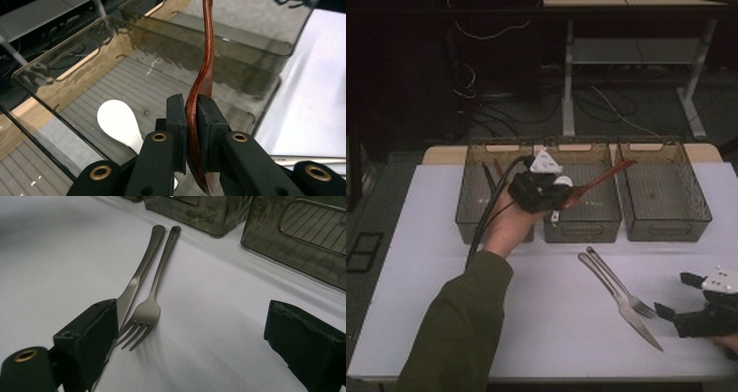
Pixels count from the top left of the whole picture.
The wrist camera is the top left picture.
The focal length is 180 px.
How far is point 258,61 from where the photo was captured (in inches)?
7.98

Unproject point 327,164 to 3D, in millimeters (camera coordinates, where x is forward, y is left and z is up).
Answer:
(190, -167, -72)

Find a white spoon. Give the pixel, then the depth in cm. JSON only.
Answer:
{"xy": [117, 122], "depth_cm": 22.3}

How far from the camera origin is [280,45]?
1.019 feet

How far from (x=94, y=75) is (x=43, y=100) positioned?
8.0 centimetres

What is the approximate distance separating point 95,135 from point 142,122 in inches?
2.52

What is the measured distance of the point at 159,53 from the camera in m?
0.260

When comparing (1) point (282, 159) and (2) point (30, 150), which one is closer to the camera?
(1) point (282, 159)

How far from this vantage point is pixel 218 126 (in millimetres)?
75

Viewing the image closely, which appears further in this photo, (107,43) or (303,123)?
(107,43)

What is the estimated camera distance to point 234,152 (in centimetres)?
6.2

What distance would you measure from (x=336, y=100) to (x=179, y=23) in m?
0.296

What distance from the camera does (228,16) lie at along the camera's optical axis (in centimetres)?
34.3

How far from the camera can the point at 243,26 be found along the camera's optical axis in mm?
340

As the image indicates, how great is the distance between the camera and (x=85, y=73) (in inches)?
11.11

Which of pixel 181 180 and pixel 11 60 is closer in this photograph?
pixel 181 180

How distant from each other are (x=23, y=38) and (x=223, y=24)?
6.079ft

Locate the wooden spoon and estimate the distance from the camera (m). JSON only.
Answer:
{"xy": [205, 77], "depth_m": 0.105}

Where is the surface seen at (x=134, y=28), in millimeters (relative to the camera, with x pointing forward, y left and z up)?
(255, 55, 101)
